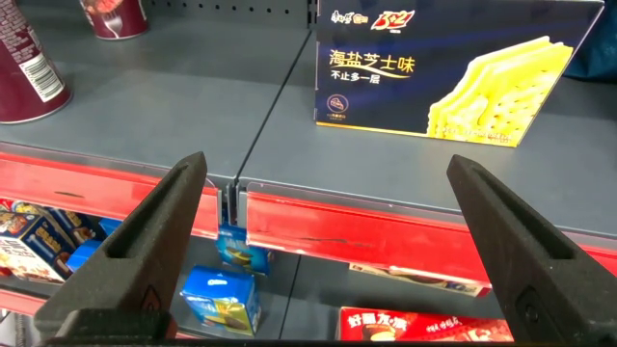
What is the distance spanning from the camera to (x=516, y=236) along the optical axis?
0.083 m

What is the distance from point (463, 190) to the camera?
113 millimetres

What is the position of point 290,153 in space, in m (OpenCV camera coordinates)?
(-0.013, -0.014, 0.253)

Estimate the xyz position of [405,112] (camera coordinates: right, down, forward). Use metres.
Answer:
(0.081, -0.049, 0.262)

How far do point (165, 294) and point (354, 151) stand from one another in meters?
0.195

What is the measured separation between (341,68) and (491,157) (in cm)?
14.0

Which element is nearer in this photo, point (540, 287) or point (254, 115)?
point (540, 287)

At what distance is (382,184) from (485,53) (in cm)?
11.5

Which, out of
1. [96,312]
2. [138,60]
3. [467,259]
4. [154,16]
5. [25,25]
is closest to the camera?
[96,312]

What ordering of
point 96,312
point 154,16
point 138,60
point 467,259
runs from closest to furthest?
point 96,312 → point 467,259 → point 138,60 → point 154,16

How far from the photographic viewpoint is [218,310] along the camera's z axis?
0.496 m

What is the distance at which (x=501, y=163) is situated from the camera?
249 mm

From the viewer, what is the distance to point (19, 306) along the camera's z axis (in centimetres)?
58.3

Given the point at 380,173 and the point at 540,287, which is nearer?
the point at 540,287

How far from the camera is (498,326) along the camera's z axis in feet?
1.483

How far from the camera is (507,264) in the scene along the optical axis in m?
0.087

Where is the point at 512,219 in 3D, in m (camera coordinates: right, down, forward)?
(0.058, 0.014, 0.089)

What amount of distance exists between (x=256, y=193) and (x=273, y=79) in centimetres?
15.5

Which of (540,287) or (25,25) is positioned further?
(25,25)

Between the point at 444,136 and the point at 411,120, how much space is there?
33 mm

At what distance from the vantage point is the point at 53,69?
0.284 meters

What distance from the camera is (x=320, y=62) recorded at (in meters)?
0.240

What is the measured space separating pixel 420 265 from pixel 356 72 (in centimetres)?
15.0
